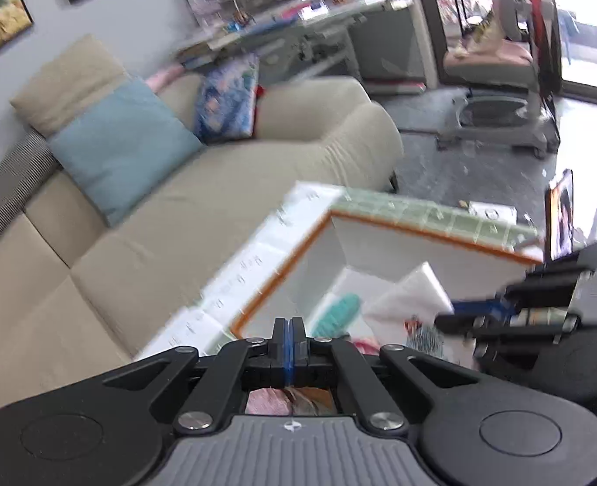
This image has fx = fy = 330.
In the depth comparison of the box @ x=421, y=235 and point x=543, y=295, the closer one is point x=543, y=295.
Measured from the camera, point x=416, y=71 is 1824 mm away.
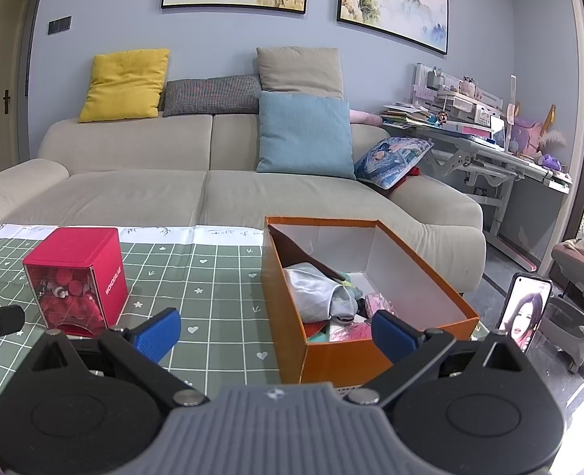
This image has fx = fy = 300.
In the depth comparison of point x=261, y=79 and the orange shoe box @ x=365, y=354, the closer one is the orange shoe box @ x=365, y=354.
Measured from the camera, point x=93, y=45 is 1094 mm away.
